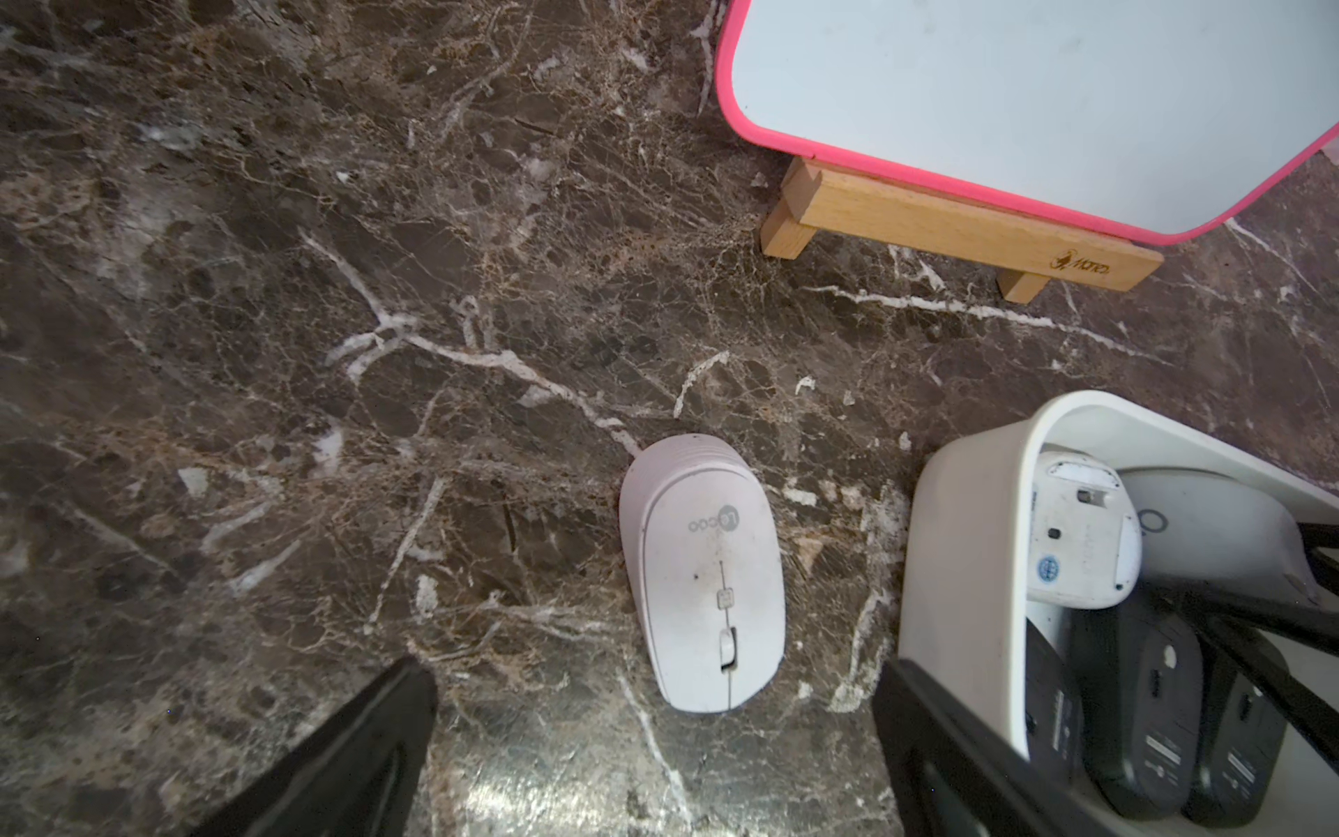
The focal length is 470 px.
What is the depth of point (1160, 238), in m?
0.235
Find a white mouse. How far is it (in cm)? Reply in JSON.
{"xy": [694, 513], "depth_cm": 16.9}
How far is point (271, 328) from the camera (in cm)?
16.8
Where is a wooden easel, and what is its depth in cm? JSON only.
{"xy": [1039, 251], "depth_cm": 20.8}
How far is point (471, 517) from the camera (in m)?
0.176
